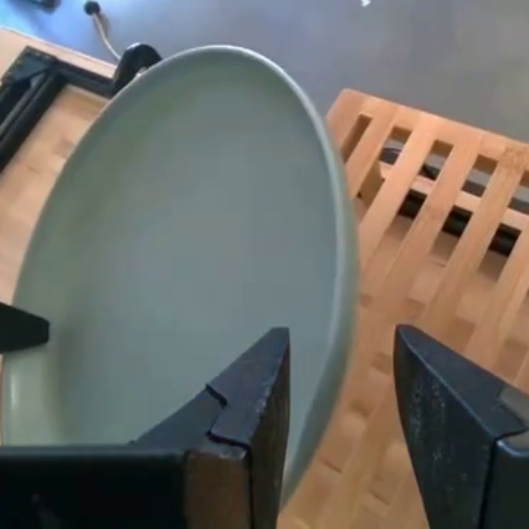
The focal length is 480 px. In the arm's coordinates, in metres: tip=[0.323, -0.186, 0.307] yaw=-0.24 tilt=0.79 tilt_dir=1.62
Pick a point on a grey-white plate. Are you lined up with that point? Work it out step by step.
Grey-white plate: at (193, 252)
Spot straight below the gripper: (349, 351)
Gap right in the picture ≈ -0.071 m
Gap up in the picture ≈ 0.055 m
Picture right, in the arm's axes = (cos(yaw), sin(yaw)) = (cos(-0.24), sin(-0.24)) = (0.971, -0.238)
Picture up, in the arm's axes = (-sin(yaw), cos(yaw)) = (0.238, 0.971)
Move = gap right × picture right + gap up × picture up = -0.071 × (0.971, -0.238) + 0.055 × (0.238, 0.971) = (-0.056, 0.070) m
New position = tip + move = (0.323, -0.186) + (-0.056, 0.070) = (0.267, -0.116) m
Length of the move = √((-0.056)² + 0.070²) = 0.090 m
Lined up (within 0.02 m)? 0.090 ≥ 0.02, so no
